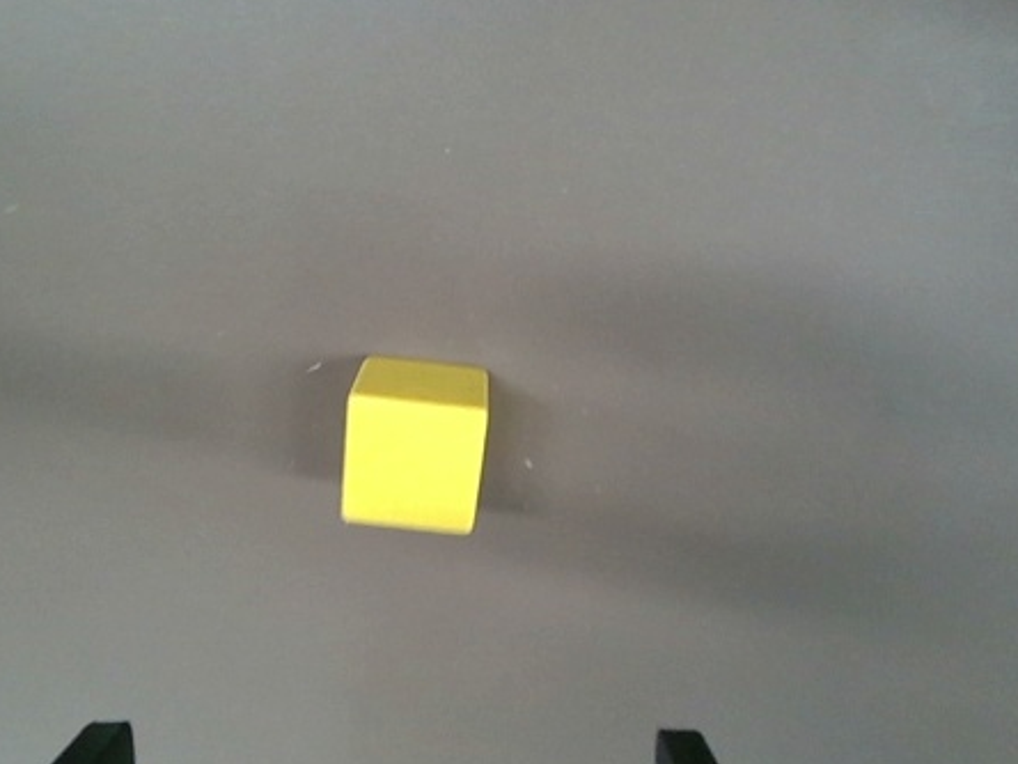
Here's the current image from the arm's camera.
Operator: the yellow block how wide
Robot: About 49 millimetres.
